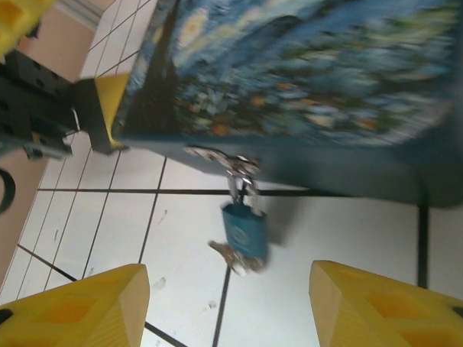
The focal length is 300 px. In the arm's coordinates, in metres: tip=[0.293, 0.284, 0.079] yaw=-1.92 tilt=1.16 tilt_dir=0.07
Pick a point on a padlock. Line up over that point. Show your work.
Padlock: pixel (245, 231)
Where the gripper would land: (332, 296)
Gap right in the picture ≈ -0.023 m
Gap up in the picture ≈ 0.029 m
Picture right, in the arm's axes = (cos(yaw), sin(yaw)) = (cos(-1.92), sin(-1.92)) = (-0.342, -0.940)
Picture up, in the arm's axes = (-sin(yaw), cos(yaw)) = (0.940, -0.342)
Move = gap right · picture right + gap up · picture up = -0.023 · (-0.342, -0.940) + 0.029 · (0.940, -0.342) = (0.035, 0.012) m
New position = tip + move = (0.293, 0.284) + (0.035, 0.012) = (0.328, 0.296) m
Length of the move = √(0.035² + 0.012²) = 0.037 m
Already lined up (within 0.02 m)? 0.037 ≥ 0.02, so no
